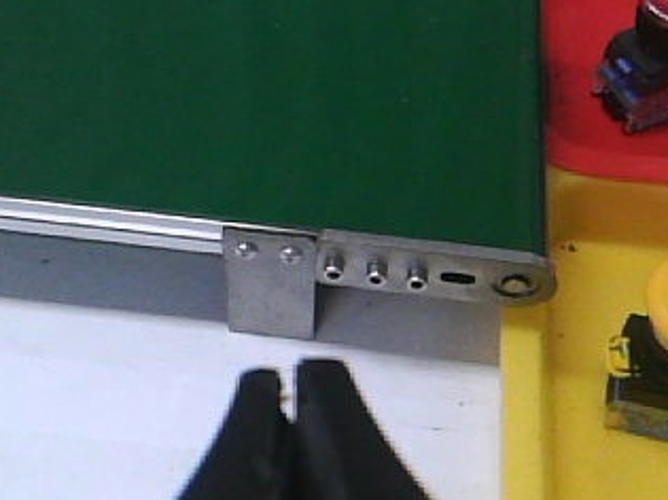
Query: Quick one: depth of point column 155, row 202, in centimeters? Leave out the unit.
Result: 36
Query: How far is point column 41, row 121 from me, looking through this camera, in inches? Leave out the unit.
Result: 15
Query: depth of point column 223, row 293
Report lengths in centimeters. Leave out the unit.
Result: 42
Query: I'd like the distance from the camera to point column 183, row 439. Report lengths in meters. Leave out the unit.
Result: 0.38
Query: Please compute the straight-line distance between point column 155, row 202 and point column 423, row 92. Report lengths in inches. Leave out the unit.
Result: 4
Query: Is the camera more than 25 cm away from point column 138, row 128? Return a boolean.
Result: True
